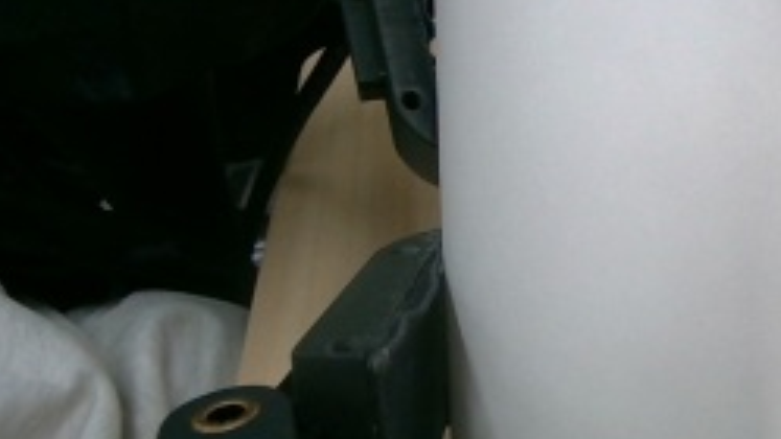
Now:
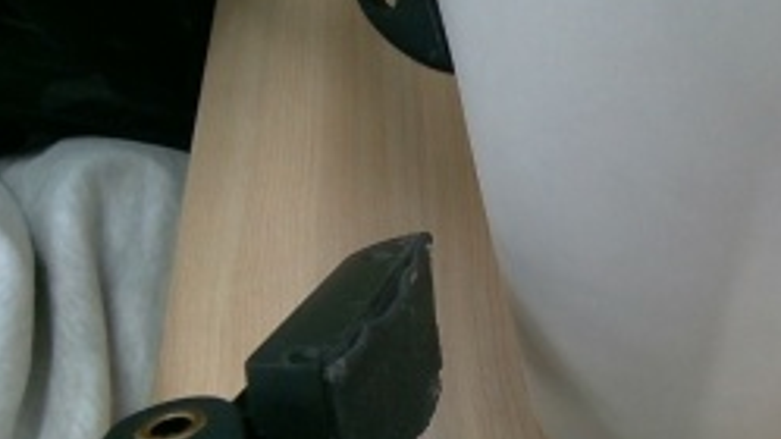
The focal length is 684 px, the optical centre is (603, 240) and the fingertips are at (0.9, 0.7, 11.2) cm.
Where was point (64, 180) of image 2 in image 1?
[143, 327]
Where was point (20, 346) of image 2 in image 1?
out of view
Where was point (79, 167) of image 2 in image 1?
[154, 316]
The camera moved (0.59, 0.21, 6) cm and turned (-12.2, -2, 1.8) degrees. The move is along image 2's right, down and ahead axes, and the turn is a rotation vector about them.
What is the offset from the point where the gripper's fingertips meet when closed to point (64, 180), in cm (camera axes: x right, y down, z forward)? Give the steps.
In image 1: (143, 327)
Lens distortion: small
Without the rotation = (143, 327) rotated by (12.2, 2, -1.8) degrees = (180, 194)
Parallax in x = 180 − 64 = 116 px
Pixels from centre = 180 − 603 = -423 px
Depth = (focal length × move right − pixels from centre × move ahead) / parallax = (684 × 0.59 − (-423) × 6) / 116 = (403.56 − (-2538)) / 116 = 2941.56 / 116 = 25.4 cm
Right of the camera ≈ -20.3 cm
Down from the camera ≈ -2.3 cm
Offset = (right, down, depth) − fingertips = (-20.3, -2.3, 25.4) − (0.9, 0.7, 11.2) = (-21.2, -3.0, 14.2) cm
If I closed now, would that point be between the fingertips? no
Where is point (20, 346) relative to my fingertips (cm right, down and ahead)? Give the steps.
In image 1: out of view, so can't triangulate
Depth by eye ≈ 19.0 cm
Right of the camera ≈ -16.4 cm
Down from the camera ≈ 3.0 cm
Offset = (right, down, depth) − fingertips = (-16.4, 3.0, 19.0) − (0.9, 0.7, 11.2) = (-17.3, 2.3, 7.8) cm
If I closed now, would that point be between the fingertips? no
